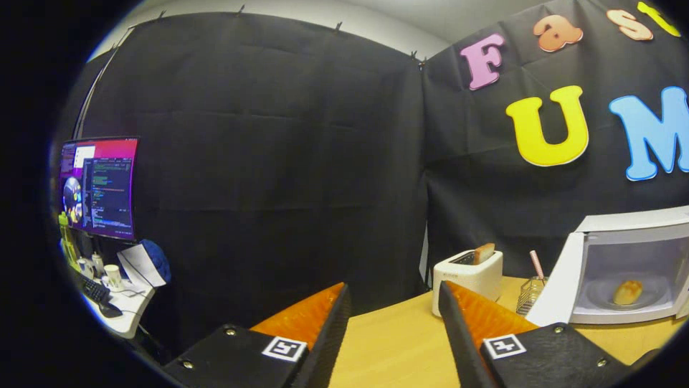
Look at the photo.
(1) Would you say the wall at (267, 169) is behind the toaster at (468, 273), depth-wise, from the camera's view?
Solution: Yes.
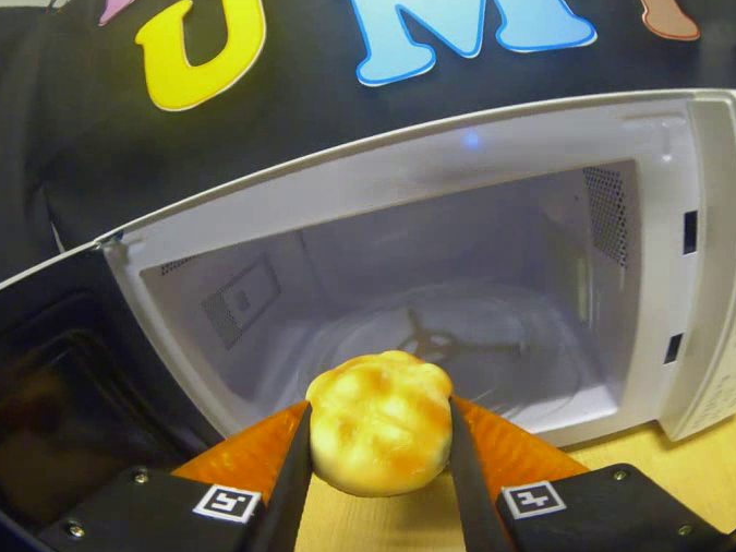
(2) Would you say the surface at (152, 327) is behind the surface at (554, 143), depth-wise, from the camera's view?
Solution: Yes.
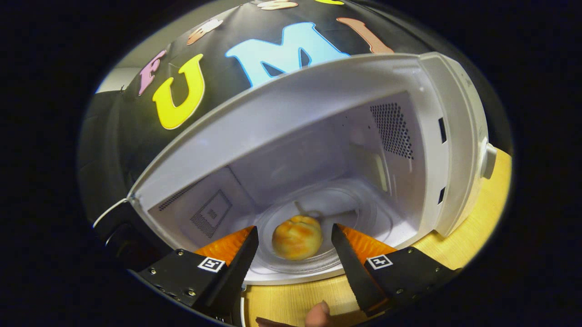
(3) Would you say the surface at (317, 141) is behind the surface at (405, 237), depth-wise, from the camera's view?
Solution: Yes.
